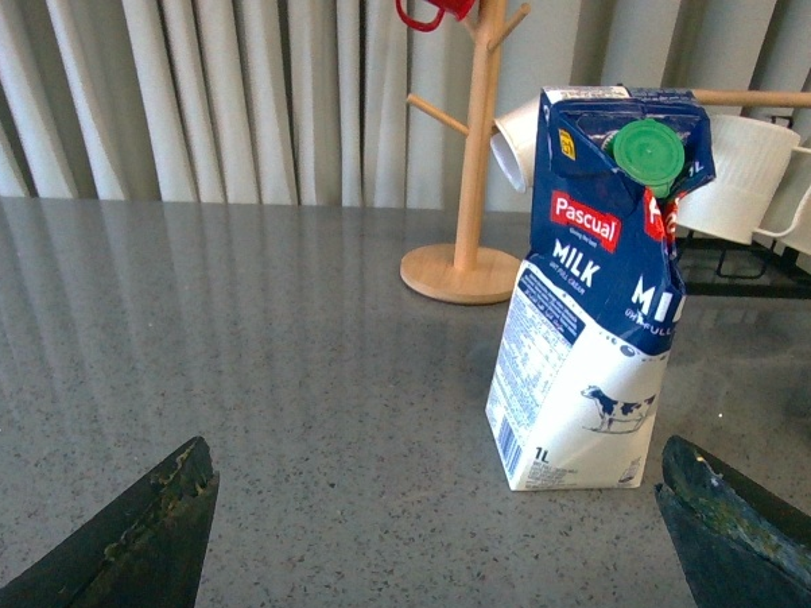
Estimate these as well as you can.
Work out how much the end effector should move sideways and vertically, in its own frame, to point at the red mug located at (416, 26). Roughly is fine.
right by 2 centimetres, up by 7 centimetres

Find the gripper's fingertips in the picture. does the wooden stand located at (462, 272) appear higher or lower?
higher

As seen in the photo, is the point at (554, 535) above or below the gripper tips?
below

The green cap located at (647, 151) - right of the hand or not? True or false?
true

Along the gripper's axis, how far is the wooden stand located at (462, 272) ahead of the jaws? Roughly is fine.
41 centimetres

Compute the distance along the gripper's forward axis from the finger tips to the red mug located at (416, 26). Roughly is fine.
43 centimetres

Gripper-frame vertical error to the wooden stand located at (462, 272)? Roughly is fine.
down by 14 centimetres

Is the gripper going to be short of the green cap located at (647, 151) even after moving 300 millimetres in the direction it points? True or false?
false

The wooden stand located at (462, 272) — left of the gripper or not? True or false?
false

